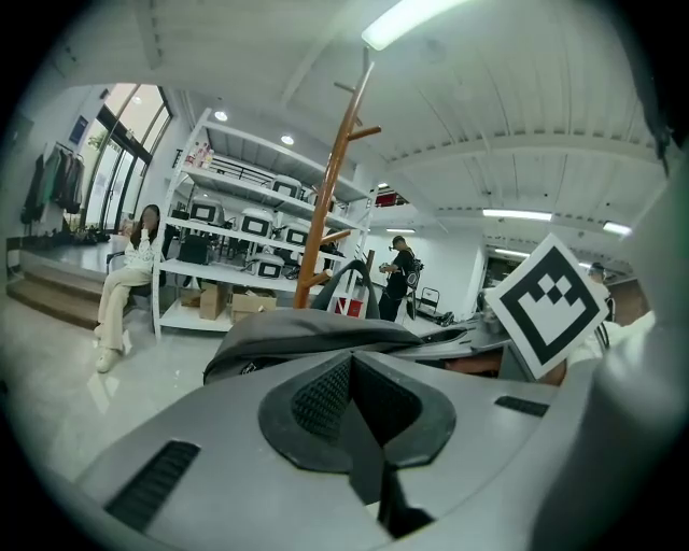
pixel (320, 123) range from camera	169 centimeters
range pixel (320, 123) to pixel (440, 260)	424 centimeters
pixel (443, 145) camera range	164 centimeters
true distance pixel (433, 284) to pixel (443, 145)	352 centimeters
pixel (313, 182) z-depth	172 centimeters
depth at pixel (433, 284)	429 centimeters
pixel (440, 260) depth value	421 centimeters
